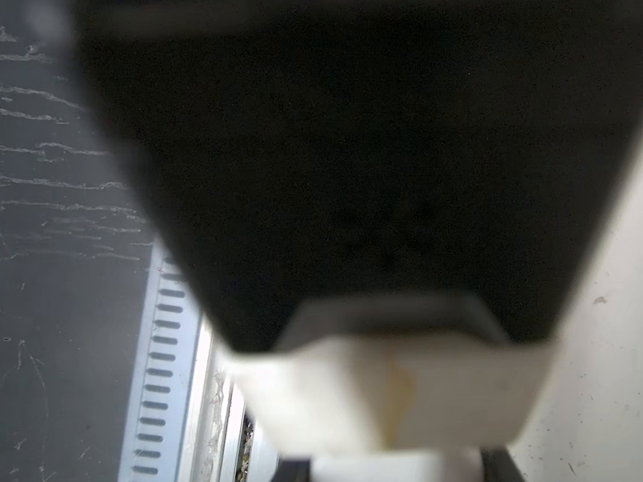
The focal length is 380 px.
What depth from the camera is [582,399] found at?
0.276 metres

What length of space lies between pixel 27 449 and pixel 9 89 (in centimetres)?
23.8

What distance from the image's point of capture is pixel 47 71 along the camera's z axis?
1.026ft

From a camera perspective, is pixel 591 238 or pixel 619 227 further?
pixel 619 227

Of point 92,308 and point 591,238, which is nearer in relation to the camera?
point 591,238

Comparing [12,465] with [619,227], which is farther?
[12,465]

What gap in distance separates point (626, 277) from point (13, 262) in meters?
0.469

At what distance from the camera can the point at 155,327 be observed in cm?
30.8

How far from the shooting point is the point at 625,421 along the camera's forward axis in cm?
27.2

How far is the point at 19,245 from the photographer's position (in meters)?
0.314

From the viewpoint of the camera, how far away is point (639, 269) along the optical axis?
0.892ft

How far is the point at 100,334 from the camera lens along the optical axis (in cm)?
31.0

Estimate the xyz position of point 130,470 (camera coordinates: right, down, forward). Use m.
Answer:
(-0.134, 0.155, 0.309)

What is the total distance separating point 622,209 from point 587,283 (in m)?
0.067

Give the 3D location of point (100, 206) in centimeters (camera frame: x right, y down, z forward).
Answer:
(-15.5, -2.4, 31.0)

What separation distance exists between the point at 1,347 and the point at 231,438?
0.169m

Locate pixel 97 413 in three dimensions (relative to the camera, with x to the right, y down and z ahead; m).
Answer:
(-0.156, 0.116, 0.310)

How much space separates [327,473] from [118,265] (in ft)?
0.884

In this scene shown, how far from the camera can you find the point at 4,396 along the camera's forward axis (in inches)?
12.37

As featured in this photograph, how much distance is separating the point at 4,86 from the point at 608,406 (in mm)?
514

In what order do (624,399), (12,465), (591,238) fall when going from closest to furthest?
(591,238), (624,399), (12,465)

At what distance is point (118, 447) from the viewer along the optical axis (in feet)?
1.014

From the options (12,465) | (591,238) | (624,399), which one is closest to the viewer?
(591,238)
